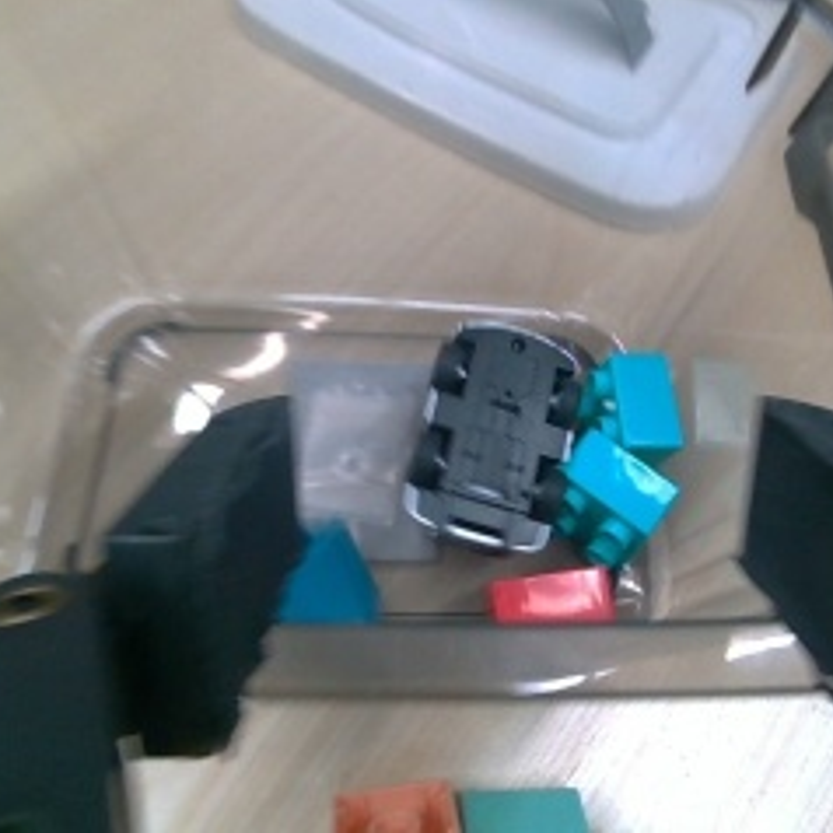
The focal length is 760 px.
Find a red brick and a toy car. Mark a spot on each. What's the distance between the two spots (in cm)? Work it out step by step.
Red brick: pixel (554, 600), depth ~ 20.3 cm
Toy car: pixel (498, 435), depth ~ 21.5 cm
Gap across the image ~ 4.6 cm
Depth gap = 21.5 - 20.3 = 1.2 cm
Straight-line distance = sqrt(gap across the image**2 + depth gap**2) = sqrt(4.6**2 + 1.2**2) = 4.8 cm
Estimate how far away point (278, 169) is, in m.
0.306
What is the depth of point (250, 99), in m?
0.322
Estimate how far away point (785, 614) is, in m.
0.099
